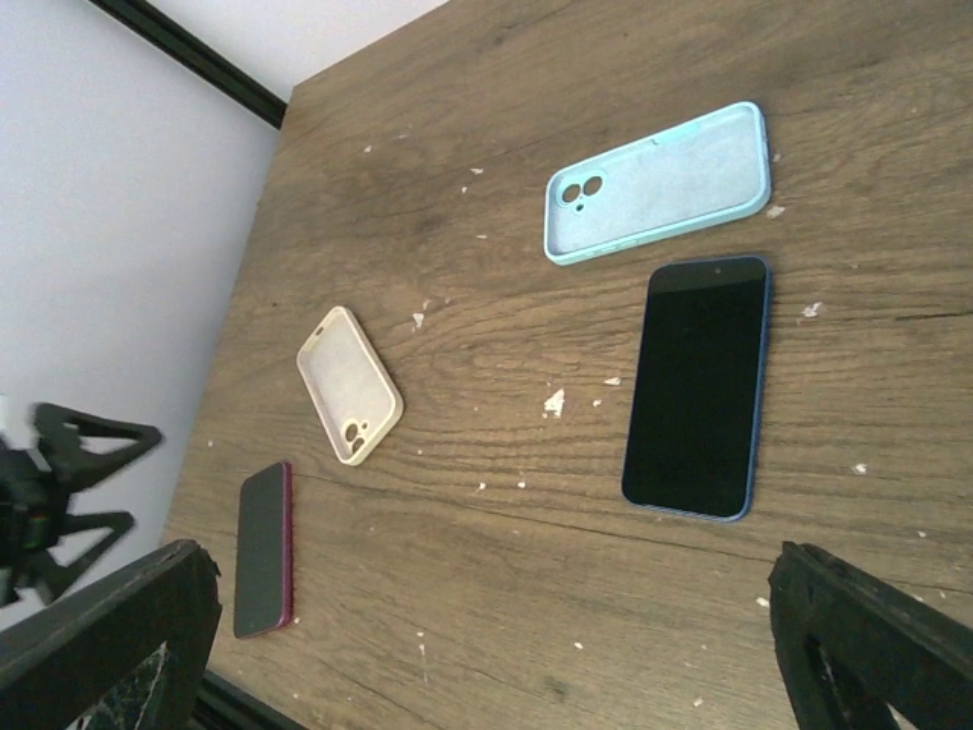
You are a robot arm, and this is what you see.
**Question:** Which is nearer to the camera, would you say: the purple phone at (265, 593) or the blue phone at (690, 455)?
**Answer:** blue phone

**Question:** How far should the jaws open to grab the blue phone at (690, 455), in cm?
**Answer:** 7.0

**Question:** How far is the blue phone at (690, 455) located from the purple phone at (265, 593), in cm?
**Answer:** 38.6

